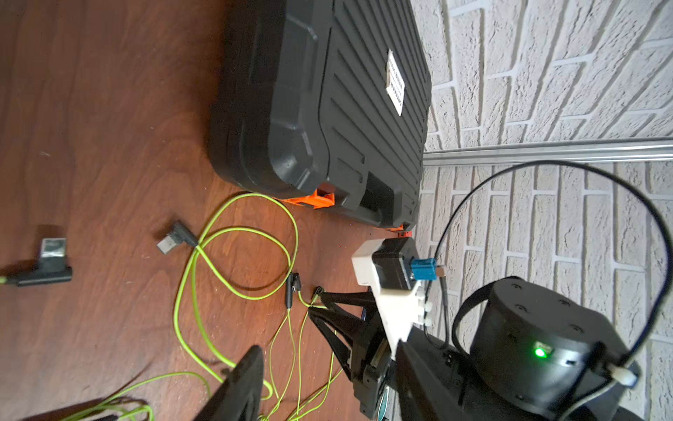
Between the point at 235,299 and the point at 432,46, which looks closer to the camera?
the point at 235,299

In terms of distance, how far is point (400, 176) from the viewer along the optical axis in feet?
1.063

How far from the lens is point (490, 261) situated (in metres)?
0.616

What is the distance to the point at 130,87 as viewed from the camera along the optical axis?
0.451ft

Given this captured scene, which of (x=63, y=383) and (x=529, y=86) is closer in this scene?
(x=63, y=383)

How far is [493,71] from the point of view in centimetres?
42.4

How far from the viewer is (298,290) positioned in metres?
0.272

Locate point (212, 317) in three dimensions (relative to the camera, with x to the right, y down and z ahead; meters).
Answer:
(-0.095, 0.075, 0.188)

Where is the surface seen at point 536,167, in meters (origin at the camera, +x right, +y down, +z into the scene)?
(0.529, -0.118, 0.608)

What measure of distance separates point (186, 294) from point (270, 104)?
137 millimetres

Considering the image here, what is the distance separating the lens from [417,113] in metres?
0.373

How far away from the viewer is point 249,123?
0.462 ft

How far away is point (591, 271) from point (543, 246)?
91mm

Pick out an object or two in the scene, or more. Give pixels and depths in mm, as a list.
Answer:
- large black ribbed case [328, 110]: 170 mm

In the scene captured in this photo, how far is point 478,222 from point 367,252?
58.3cm

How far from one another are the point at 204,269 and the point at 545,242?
72.4cm

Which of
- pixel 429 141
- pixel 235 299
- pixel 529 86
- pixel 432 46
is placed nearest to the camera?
pixel 235 299

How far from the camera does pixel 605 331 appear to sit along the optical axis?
15.1 cm
